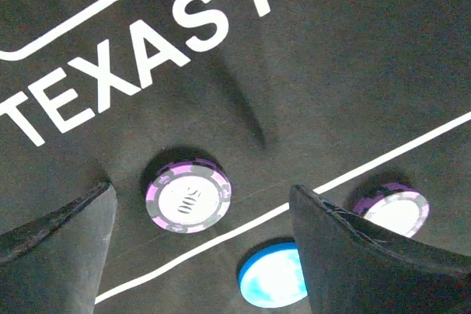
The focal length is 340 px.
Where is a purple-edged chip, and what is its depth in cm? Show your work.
Location: (189, 190)
Endpoints: (146, 204), (230, 189)
Span in pixels = √((230 - 146)² + (204 - 189)²) = 85 px
True span ≈ 4.0 cm
Depth = focal length × true span / span in pixels = 340 × 4.0 / 85 = 16.0 cm
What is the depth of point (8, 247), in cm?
7.9
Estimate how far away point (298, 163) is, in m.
0.163
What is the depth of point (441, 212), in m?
0.197
